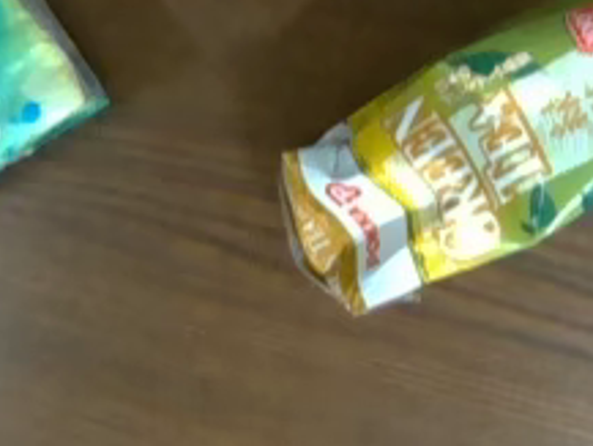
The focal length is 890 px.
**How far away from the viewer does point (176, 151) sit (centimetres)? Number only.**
28.8

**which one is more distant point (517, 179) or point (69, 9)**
point (69, 9)

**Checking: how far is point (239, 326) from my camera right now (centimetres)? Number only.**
29.5

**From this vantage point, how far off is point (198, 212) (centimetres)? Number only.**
29.0

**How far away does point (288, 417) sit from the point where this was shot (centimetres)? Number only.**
29.8

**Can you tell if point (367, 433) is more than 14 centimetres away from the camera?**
Yes.

